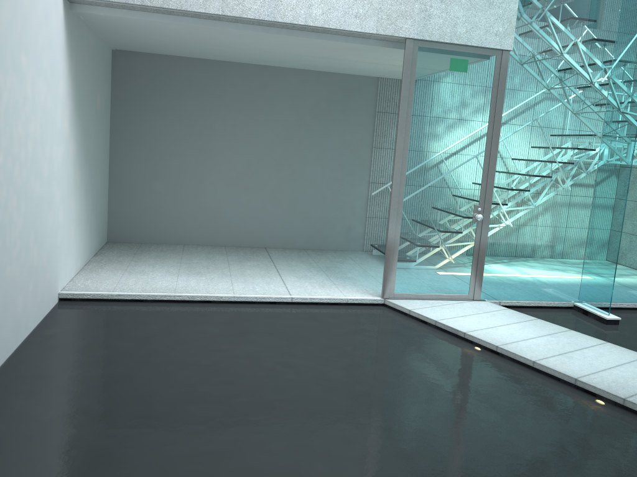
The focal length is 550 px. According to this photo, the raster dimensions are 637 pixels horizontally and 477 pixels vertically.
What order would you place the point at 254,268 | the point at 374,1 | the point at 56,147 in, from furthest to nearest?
the point at 254,268 > the point at 374,1 > the point at 56,147

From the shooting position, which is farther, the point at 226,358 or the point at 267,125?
the point at 267,125

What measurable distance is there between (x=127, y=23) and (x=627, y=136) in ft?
13.2

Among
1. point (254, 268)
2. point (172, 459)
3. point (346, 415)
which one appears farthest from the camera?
point (254, 268)

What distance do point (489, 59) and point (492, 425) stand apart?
9.49 ft

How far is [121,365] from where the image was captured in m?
2.95

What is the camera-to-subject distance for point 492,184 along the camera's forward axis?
14.8 feet

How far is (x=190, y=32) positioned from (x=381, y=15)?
1.52m

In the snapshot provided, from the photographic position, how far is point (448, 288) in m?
4.57

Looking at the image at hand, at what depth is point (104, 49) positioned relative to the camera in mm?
5238

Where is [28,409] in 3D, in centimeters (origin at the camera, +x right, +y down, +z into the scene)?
(-128, 84, 242)

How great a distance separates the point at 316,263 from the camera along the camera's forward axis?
5.63 metres

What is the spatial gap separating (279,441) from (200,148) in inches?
163

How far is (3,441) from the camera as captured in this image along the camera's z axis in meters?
2.17

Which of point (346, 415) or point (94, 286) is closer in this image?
point (346, 415)

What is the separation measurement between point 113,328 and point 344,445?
72.9 inches

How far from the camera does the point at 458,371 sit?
3233mm

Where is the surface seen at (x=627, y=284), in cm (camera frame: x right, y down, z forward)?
(276, 58, 491)

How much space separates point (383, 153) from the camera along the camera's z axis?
20.8ft

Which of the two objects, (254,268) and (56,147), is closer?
(56,147)

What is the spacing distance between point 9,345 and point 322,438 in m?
1.80

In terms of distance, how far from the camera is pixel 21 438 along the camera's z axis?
2.20 m

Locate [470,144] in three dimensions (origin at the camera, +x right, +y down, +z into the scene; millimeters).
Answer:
(1221, -603, 4424)
